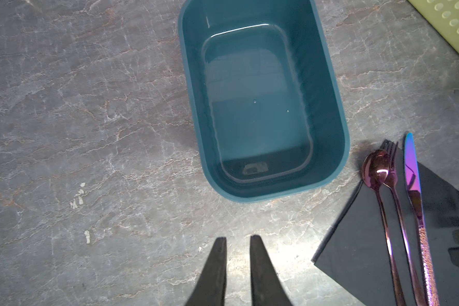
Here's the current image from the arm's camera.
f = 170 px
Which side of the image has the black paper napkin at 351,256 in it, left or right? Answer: right
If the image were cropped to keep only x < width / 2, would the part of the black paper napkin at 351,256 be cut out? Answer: yes
